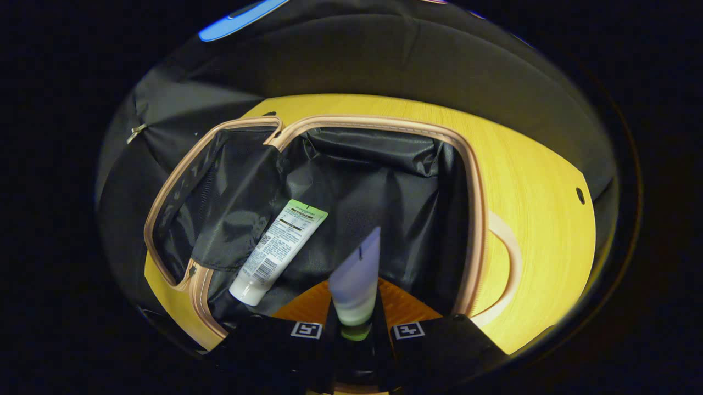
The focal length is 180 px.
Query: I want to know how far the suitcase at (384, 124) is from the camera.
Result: 18.4cm.
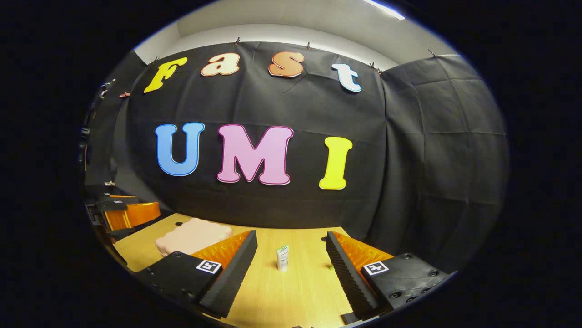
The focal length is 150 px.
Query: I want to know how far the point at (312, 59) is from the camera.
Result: 70.1cm.
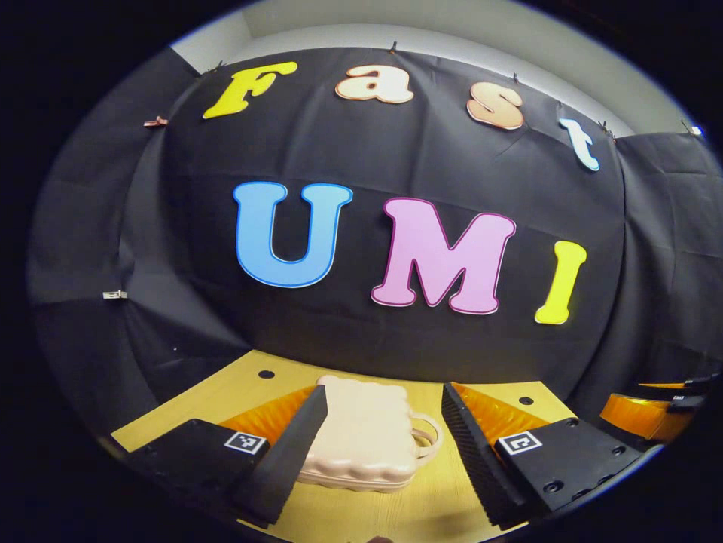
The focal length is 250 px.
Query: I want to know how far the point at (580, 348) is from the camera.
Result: 55.6cm.
